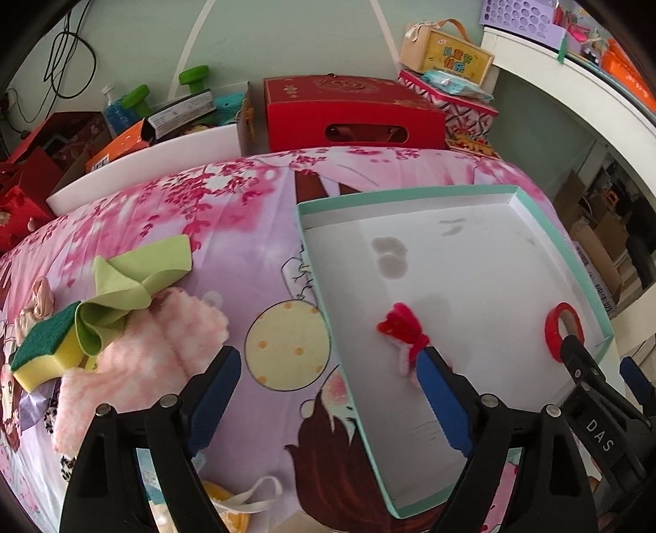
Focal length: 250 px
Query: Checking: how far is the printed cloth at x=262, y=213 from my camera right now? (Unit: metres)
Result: 0.234 meters
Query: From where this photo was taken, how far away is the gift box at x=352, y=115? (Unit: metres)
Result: 0.346 meters
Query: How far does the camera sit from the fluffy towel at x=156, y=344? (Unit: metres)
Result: 0.122 meters
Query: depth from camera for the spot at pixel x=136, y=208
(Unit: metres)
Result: 0.238 meters
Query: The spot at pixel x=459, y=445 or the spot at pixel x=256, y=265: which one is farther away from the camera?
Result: the spot at pixel x=256, y=265
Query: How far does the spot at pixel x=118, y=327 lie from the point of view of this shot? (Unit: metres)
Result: 0.118 meters
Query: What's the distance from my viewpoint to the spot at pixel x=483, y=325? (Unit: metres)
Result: 0.176 meters
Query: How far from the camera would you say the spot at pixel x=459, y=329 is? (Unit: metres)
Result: 0.174 meters
